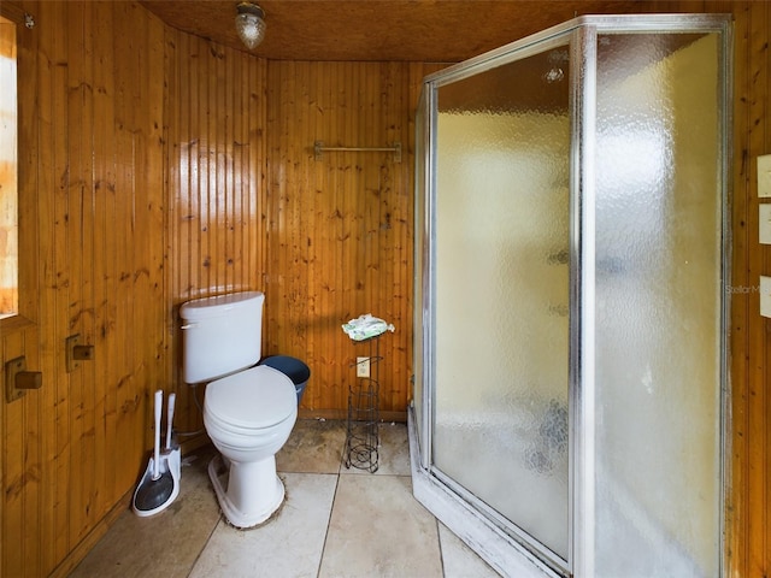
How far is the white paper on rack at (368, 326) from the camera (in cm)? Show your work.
Endpoints: (347, 336), (393, 323)
Actual size: about 24.5 cm
Size in the image = sqrt((393 - 347)^2 + (336 - 323)^2) = 48 px
Focal length: about 350 px
Distance = focal length * actual size / size in the image = 350 * 24.5 / 48 = 178.6 cm
